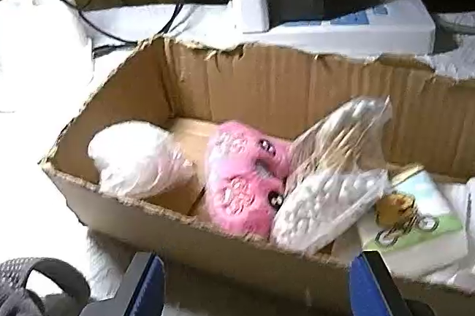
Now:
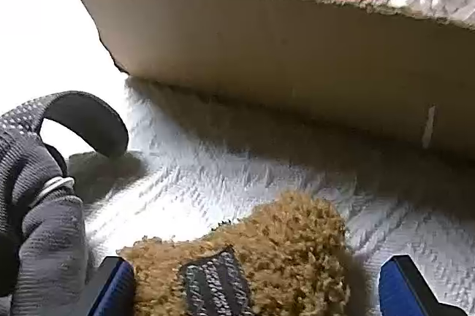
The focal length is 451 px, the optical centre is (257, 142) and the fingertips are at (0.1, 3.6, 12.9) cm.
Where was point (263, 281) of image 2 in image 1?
out of view
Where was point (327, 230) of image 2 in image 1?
out of view
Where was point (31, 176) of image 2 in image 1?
out of view
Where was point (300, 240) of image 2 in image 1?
out of view
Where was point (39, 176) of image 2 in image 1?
out of view
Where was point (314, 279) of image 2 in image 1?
out of view
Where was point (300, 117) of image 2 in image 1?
[218, 278]
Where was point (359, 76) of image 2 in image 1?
[253, 267]
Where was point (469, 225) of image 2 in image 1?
out of view
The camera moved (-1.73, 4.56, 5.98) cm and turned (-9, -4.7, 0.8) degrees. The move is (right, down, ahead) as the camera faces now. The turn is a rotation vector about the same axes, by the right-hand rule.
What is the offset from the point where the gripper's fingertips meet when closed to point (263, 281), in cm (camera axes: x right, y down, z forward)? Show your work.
Match in image 1: out of view, so can't triangulate
Depth: about 11.2 cm
Right of the camera: about 0.2 cm
Down from the camera: about 3.6 cm
Offset = (right, down, depth) - fingertips = (0.2, 3.6, 11.2) - (0.1, 3.6, 12.9) = (0.1, 0.0, -1.7) cm
Between the fingers? yes
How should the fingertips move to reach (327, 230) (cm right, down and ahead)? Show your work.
Match in image 1: out of view, so can't triangulate
Depth: about 12.4 cm
Right of the camera = (x - centre x) * depth / focal length = (327 - 257) * 12.4 / 451 = 1.9 cm
Down from the camera = (y - centre y) * depth / focal length = (230 - 142) * 12.4 / 451 = 2.4 cm
Offset = (right, down, depth) - fingertips = (1.9, 2.4, 12.4) - (0.1, 3.6, 12.9) = (1.8, -1.2, -0.5) cm
Between the fingers? maybe
